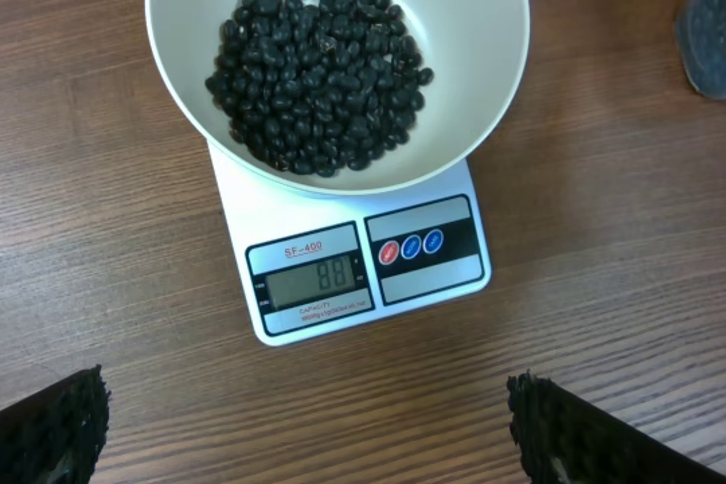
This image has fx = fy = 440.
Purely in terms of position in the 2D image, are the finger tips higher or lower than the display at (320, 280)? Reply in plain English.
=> The finger tips are lower in the 2D image.
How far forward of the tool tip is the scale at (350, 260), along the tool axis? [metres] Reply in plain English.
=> Approx. 0.161 m.
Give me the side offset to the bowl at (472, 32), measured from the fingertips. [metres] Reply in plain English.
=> 0.080 m right or so.
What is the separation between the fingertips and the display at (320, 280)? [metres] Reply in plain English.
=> The gap is 0.167 m.
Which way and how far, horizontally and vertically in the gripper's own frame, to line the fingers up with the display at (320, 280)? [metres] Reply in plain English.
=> Go 0.001 m right and 0.063 m down.
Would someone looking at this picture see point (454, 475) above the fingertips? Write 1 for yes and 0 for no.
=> 0.
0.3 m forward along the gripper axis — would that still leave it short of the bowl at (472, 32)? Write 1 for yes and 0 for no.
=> 0
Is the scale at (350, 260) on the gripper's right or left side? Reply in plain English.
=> Easy: right.
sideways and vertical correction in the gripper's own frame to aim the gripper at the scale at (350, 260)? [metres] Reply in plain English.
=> The gripper should go 0.018 m right and 0.053 m down.
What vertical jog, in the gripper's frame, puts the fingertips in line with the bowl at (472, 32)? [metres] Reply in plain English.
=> Estimate: 0.071 m up.
